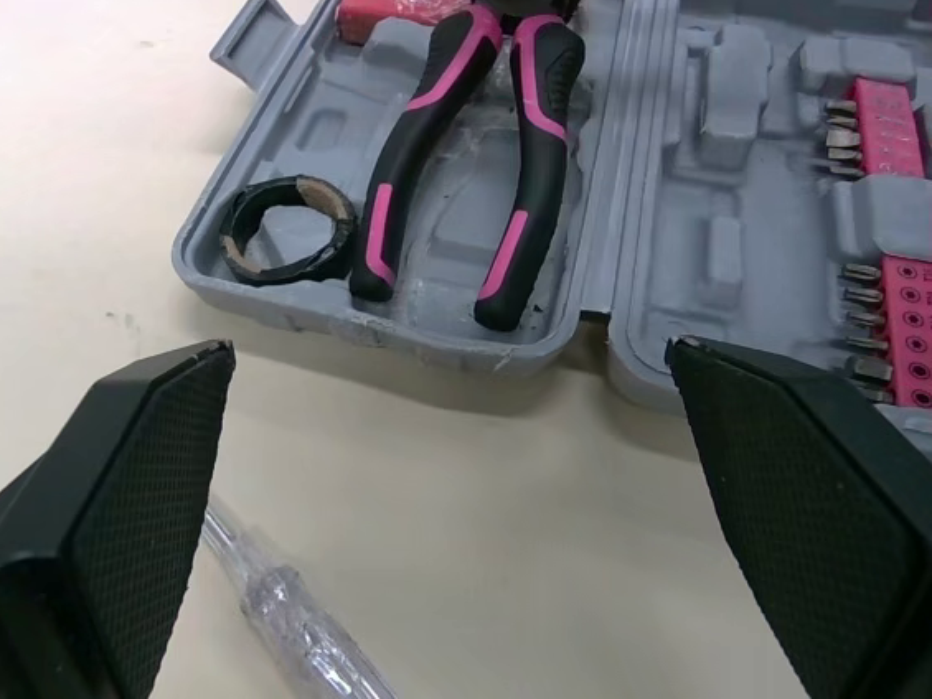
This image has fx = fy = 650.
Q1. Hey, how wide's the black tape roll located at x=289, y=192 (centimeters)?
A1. 4.2 cm

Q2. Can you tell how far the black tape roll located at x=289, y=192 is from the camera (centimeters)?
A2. 20.7 cm

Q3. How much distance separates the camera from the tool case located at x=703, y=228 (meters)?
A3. 0.201 m

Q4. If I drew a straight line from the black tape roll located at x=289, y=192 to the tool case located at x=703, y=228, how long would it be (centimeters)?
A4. 13.1 cm

